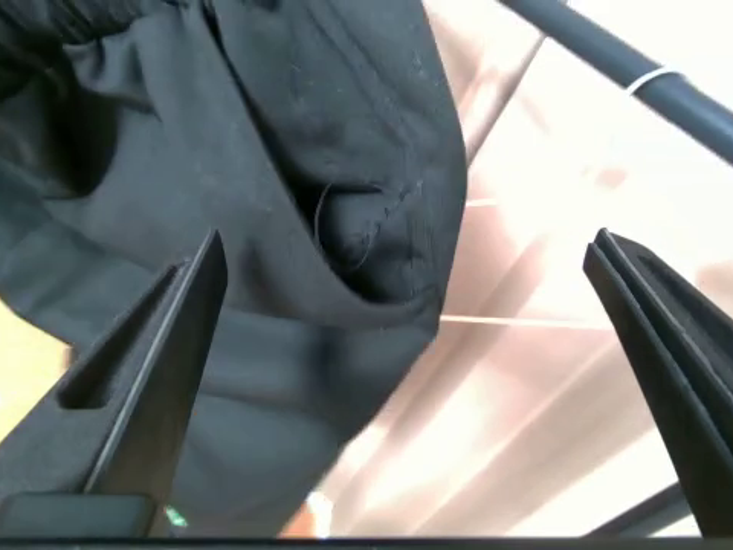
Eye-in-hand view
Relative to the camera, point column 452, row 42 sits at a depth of 70.2 cm.
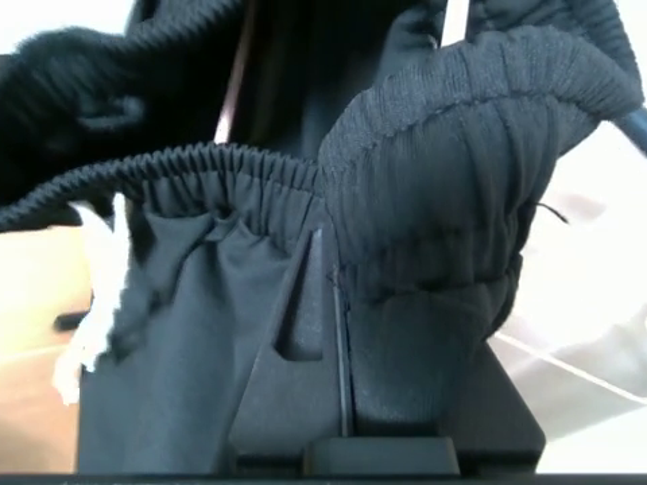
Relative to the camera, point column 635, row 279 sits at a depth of 54.2 cm.
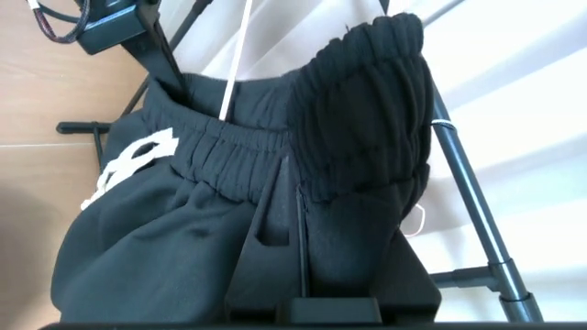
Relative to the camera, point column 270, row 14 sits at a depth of 93.3 cm.
